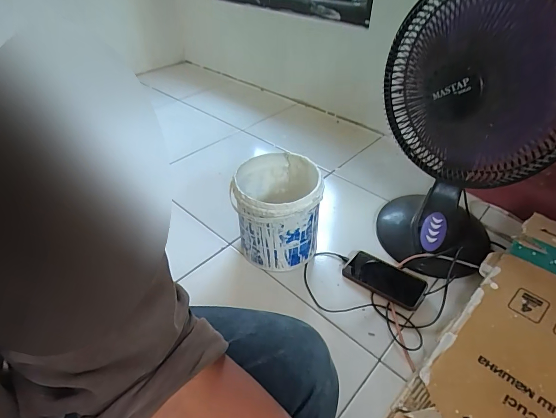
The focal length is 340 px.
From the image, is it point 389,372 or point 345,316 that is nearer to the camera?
point 389,372

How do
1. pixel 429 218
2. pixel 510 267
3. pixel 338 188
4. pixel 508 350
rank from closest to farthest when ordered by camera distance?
1. pixel 508 350
2. pixel 510 267
3. pixel 429 218
4. pixel 338 188

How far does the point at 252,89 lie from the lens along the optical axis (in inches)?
67.92

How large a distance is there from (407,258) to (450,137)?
0.888 feet

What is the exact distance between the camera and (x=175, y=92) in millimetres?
1551

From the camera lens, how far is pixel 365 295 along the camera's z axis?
2.292 feet

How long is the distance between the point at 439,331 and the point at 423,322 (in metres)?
0.03

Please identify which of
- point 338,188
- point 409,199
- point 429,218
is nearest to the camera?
point 429,218

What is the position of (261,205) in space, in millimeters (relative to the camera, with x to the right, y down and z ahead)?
(-31, -6, 622)

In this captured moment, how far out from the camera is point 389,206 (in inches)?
35.92

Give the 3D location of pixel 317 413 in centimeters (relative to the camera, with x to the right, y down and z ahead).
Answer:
(3.9, 20.2, 33.6)

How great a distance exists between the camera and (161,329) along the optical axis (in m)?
0.24

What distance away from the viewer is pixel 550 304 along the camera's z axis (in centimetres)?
60.2

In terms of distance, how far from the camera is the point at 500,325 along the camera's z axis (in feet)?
1.96

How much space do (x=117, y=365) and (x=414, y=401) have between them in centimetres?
49.1

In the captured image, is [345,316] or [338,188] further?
[338,188]

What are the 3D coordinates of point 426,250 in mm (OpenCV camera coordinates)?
(327, 91, 744)

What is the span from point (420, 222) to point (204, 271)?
512mm

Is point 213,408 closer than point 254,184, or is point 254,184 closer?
point 213,408

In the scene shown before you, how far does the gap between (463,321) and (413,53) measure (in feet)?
1.73

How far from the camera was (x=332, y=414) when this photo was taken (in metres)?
0.35

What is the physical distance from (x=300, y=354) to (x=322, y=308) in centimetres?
34.6

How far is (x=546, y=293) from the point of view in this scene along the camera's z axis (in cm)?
61.6
